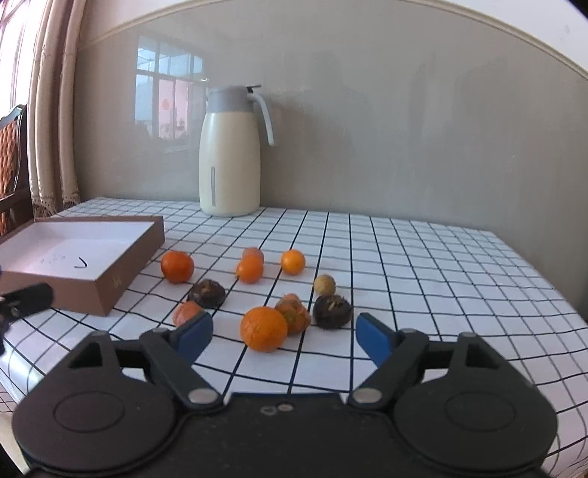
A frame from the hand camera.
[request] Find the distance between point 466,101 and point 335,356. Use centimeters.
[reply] 62.7 centimeters
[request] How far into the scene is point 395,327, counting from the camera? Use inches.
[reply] 10.6 inches
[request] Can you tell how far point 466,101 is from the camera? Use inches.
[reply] 19.8 inches
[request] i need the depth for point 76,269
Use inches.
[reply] 12.8 inches
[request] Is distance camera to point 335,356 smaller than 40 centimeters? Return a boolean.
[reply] true
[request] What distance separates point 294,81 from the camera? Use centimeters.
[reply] 56.2 centimeters
